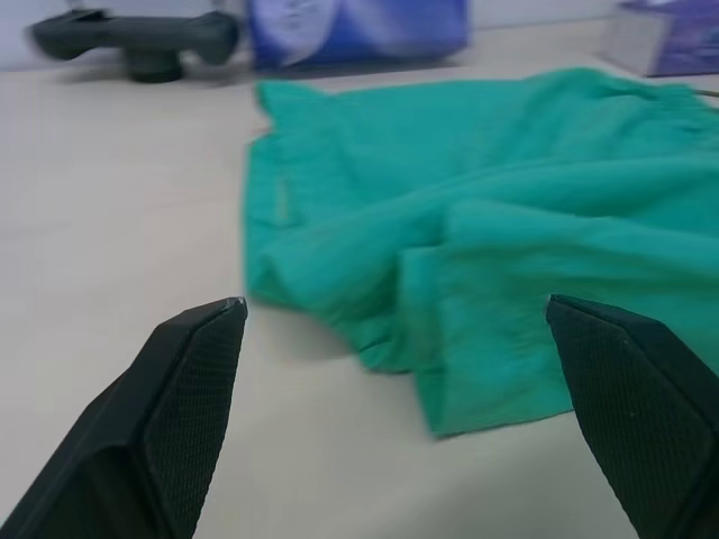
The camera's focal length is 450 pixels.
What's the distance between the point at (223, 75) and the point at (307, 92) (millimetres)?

173 millimetres

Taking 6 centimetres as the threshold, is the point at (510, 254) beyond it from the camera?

Yep

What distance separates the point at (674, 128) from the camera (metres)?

0.340 metres

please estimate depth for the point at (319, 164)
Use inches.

11.2 inches

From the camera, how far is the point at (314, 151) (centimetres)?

29.3 centimetres

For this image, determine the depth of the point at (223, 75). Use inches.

17.8 inches

